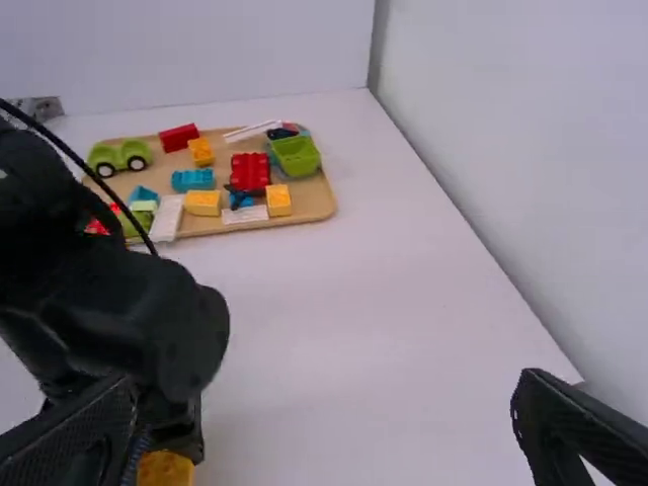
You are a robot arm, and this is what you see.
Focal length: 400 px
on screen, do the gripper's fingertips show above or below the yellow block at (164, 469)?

above

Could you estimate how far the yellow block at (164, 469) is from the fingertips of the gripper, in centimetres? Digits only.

28.2

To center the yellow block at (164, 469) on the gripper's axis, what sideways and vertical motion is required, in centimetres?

12.6 to the left, then 21.6 down

